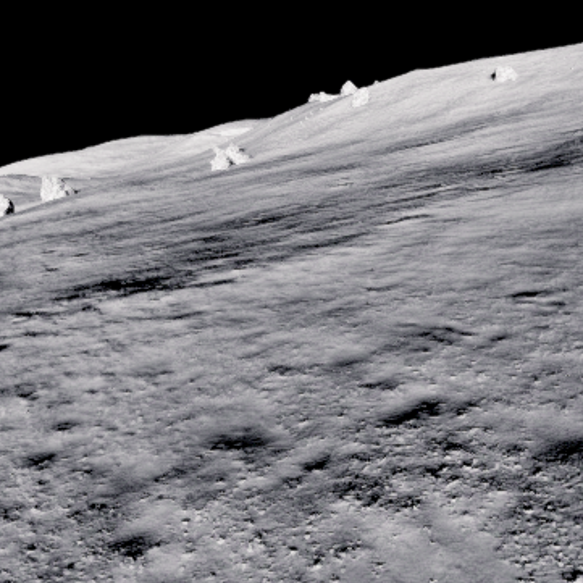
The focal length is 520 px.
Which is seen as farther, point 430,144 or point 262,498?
point 430,144

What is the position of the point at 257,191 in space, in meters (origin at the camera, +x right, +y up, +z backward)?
(-2.71, 8.38, -41.73)

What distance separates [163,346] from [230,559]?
23.8 ft

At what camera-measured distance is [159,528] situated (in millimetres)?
6811

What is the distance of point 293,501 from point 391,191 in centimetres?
2279

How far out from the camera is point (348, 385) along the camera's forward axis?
8.92 metres

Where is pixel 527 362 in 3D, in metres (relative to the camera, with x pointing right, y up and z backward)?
(3.71, -1.06, -8.20)

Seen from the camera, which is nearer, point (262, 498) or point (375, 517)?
point (375, 517)

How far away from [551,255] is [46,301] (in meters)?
17.6

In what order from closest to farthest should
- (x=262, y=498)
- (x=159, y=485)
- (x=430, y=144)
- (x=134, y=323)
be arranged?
(x=262, y=498) < (x=159, y=485) < (x=134, y=323) < (x=430, y=144)

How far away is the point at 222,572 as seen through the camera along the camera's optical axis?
19.5 ft

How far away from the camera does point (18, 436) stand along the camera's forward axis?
33.0 feet

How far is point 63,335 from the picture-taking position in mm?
15541

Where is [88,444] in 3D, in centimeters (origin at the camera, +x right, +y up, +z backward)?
(-330, -242, -917)

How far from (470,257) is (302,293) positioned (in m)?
4.61

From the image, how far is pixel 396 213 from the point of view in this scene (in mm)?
21295

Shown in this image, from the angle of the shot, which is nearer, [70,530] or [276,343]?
[70,530]

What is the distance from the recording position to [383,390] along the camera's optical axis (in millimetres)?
8494

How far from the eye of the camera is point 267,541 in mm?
6164

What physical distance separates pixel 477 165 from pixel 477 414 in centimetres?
2540

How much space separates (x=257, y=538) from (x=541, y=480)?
3190mm

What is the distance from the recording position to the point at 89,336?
1483 centimetres

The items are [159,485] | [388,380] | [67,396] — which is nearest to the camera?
[159,485]
